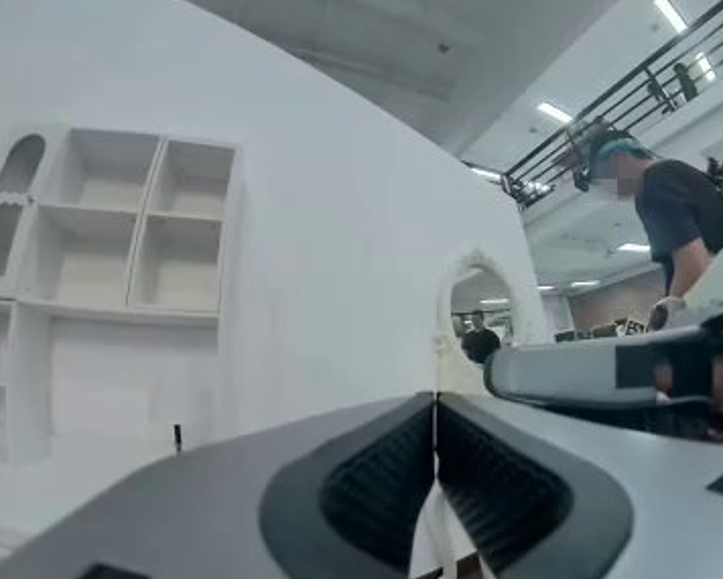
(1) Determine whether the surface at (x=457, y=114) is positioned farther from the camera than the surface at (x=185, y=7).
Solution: yes
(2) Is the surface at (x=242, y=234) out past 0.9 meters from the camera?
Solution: yes
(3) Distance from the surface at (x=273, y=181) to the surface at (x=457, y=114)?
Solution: roughly 5.35 meters
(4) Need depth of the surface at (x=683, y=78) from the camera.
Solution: Looks like 1.74 meters.
